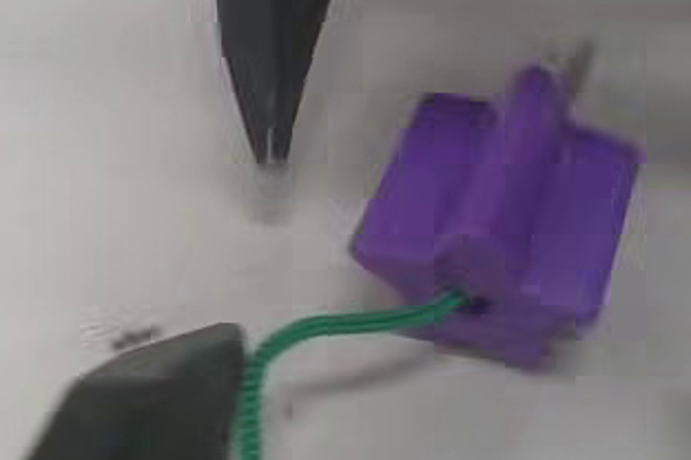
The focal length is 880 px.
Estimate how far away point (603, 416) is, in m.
0.115
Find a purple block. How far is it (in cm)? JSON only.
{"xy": [501, 202], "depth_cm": 10.1}
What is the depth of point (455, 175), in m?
0.112
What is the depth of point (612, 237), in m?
0.108
